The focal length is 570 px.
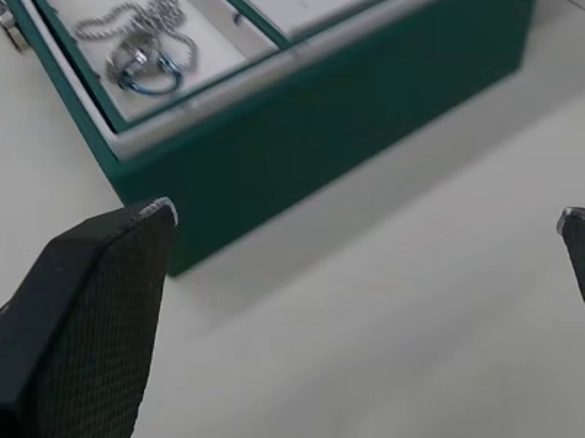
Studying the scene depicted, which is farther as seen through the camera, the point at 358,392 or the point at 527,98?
the point at 527,98

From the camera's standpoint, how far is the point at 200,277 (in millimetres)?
201

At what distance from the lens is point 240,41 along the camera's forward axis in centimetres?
19.9

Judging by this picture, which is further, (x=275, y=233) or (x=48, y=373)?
(x=275, y=233)

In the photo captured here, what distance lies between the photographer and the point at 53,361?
0.201ft

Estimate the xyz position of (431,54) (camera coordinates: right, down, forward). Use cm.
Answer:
(5.0, -5.9, 19.8)

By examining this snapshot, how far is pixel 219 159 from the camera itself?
0.569ft

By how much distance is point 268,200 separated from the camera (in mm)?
201

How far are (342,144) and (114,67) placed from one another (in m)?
0.086

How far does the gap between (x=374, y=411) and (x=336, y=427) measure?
1.1 centimetres

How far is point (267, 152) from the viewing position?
0.184m

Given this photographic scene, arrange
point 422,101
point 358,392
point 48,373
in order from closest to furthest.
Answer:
point 48,373 < point 358,392 < point 422,101

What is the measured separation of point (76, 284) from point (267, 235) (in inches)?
5.52

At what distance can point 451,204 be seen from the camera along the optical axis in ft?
0.667

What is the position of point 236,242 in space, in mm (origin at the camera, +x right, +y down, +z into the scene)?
(-20, 8, 207)

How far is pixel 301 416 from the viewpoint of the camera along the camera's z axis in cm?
16.6

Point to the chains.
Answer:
(134, 40)

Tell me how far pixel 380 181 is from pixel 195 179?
0.244 feet
